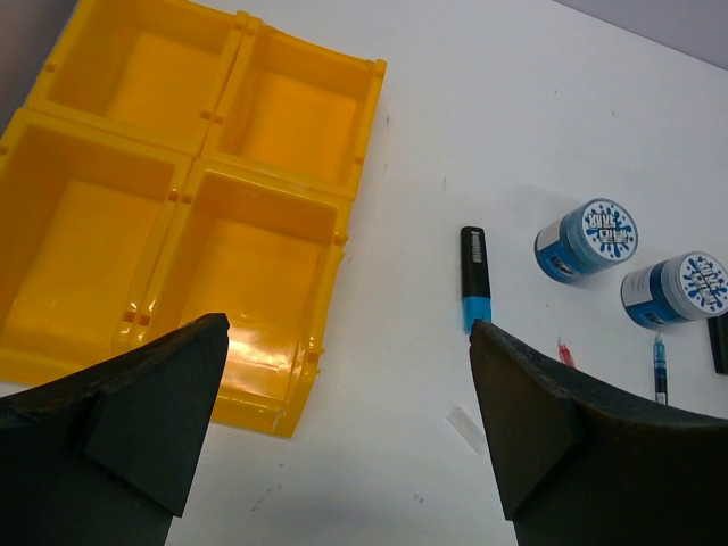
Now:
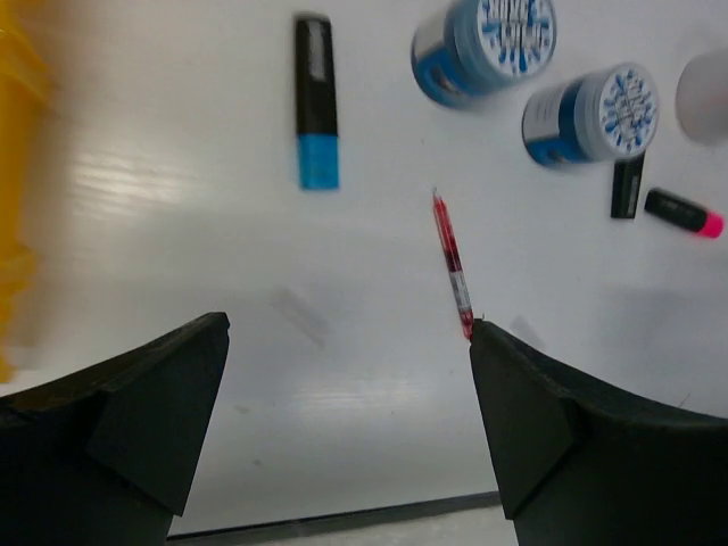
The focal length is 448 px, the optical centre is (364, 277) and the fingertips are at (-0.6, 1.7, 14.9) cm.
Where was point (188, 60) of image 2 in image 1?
[400, 254]
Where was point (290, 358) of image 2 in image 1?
[458, 463]
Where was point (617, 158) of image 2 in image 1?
[706, 315]
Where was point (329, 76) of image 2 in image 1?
[484, 261]
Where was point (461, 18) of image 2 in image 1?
[571, 225]
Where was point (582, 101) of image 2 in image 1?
[666, 276]
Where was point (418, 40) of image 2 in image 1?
[539, 241]
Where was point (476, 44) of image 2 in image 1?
[583, 240]
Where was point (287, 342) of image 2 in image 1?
[456, 449]
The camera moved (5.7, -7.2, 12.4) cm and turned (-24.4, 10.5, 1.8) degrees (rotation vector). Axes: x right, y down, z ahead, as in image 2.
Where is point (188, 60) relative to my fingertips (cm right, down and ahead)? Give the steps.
Match in image 1: (400, 254)
Lens distortion: small
Corrected for the turn = (400, 254) rotated by (24.4, -10.5, -1.8) degrees = (312, 45)
Disparity in x = 312 - 188 = 124 px
Pixels from centre = 312 - 364 = -52 px
Depth = (focal length * move right - pixels from centre * move ahead) / disparity = (448 * 5.7 - (-52) * 12.4) / 124 = (2553.6 - (-644.8)) / 124 = 3198.4 / 124 = 25.8 cm
Right of the camera = (x - centre x) * depth / focal length = (188 - 364) * 25.8 / 448 = -10.1 cm
Down from the camera = (y - centre y) * depth / focal length = (60 - 277) * 25.8 / 448 = -12.5 cm
From the fingertips = (right, down, depth) - fingertips = (-10.1, -12.5, 25.8) - (-0.6, 1.7, 14.9) = (-9.5, -14.2, 10.9) cm
Between the fingers? no
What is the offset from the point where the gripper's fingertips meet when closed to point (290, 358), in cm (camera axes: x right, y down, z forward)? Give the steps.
Match in image 1: (458, 463)
Lens distortion: small
Corrected for the turn = (458, 463) rotated by (24.4, -10.5, -1.8) degrees = (372, 259)
Disparity in y = 259 - 358 = -99 px
Pixels from centre = 259 - 277 = -18 px
Depth = (focal length * move down - pixels from centre * move ahead) / disparity = (448 * (-7.2) - (-18) * 12.4) / (-99) = (-3225.6 - (-223.2)) / (-99) = -3002.4 / (-99) = 30.3 cm
Right of the camera = (x - centre x) * depth / focal length = (290 - 364) * 30.3 / 448 = -5.0 cm
Down from the camera = (y - centre y) * depth / focal length = (358 - 277) * 30.3 / 448 = 5.5 cm
From the fingertips = (right, down, depth) - fingertips = (-5.0, 5.5, 30.3) - (-0.6, 1.7, 14.9) = (-4.4, 3.8, 15.4) cm
Between the fingers? no
